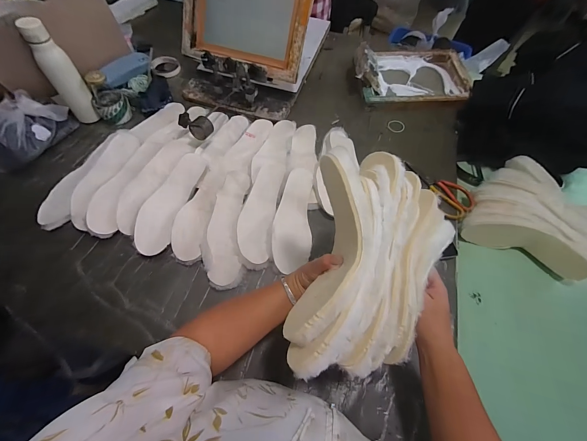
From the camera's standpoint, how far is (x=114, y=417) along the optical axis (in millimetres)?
195

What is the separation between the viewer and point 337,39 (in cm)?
101.0

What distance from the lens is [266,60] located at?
0.779m

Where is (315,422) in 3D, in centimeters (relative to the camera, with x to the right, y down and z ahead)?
(2.6, 24.6, 31.9)

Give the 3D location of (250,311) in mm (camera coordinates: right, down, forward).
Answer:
(-69, 144, 418)

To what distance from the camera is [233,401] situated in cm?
28.3

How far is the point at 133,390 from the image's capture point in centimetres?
22.7

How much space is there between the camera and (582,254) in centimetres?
54.5

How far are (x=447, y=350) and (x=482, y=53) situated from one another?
4.148 feet

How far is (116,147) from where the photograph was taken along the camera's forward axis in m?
0.649

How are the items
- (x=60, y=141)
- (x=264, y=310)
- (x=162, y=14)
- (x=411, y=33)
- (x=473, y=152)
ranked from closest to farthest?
(x=264, y=310)
(x=60, y=141)
(x=473, y=152)
(x=162, y=14)
(x=411, y=33)

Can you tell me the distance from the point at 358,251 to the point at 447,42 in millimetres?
1553

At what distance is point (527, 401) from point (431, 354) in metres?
0.537

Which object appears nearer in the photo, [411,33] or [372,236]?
[372,236]

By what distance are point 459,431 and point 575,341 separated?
0.521m

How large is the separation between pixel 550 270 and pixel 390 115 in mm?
557

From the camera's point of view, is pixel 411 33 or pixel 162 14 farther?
pixel 411 33

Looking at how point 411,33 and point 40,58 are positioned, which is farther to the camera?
point 411,33

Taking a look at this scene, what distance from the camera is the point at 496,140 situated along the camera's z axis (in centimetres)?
72.0

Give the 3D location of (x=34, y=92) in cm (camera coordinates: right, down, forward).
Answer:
(-66.0, -32.6, 66.8)

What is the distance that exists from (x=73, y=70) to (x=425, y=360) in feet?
3.208

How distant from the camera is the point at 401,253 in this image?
369 millimetres

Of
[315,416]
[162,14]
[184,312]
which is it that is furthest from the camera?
[162,14]
